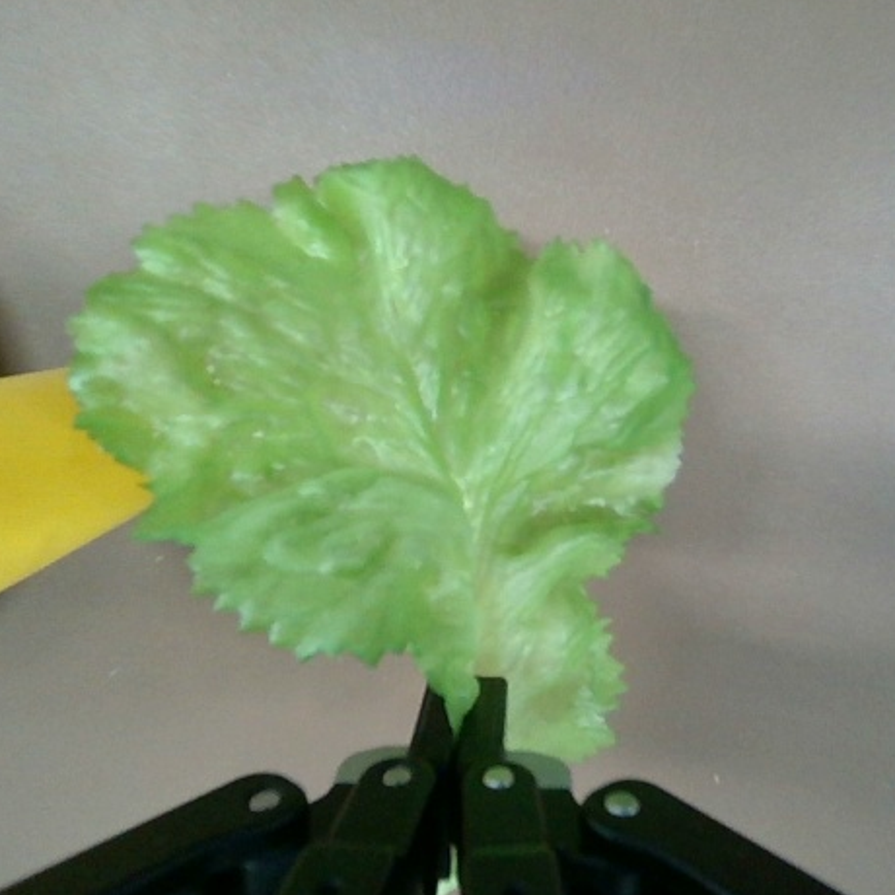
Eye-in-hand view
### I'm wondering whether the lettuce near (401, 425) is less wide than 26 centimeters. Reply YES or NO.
YES

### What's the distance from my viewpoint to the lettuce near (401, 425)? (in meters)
0.143 meters

